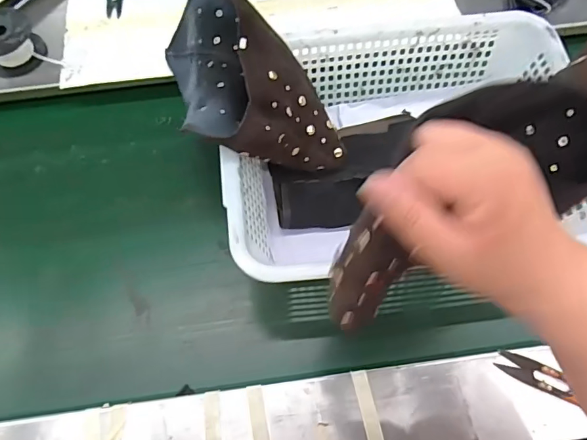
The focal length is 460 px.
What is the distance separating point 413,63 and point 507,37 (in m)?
0.110

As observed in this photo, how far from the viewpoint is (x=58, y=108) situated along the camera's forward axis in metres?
0.642

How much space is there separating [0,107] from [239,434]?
548 mm

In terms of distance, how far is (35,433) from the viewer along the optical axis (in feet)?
1.419

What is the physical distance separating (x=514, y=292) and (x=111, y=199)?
492mm

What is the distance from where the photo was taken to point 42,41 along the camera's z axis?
646mm

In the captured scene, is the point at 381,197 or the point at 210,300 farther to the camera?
the point at 210,300

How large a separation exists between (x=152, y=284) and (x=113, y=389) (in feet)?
0.404

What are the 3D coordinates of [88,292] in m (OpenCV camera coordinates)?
(-0.241, 0.086, 0.535)

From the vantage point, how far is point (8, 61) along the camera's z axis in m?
0.635

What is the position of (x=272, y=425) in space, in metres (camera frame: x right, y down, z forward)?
(-0.020, 0.199, 0.436)

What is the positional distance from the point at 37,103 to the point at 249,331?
0.441 meters

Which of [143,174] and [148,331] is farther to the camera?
[143,174]

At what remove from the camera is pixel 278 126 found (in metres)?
0.479

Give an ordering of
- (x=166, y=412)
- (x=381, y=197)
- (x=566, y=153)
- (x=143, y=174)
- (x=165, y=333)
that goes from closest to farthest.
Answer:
(x=381, y=197)
(x=566, y=153)
(x=166, y=412)
(x=165, y=333)
(x=143, y=174)

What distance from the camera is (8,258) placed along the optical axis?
0.554m

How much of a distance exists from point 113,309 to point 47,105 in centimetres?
31.9

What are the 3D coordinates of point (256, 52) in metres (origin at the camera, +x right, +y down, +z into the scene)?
(-0.039, -0.176, 0.485)

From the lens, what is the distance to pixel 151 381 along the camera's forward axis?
491mm

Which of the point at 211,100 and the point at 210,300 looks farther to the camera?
the point at 210,300

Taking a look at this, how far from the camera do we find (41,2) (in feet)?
2.240

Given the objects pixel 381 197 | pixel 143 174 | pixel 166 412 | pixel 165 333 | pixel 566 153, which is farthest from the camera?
pixel 143 174

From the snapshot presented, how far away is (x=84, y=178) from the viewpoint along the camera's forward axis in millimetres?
594
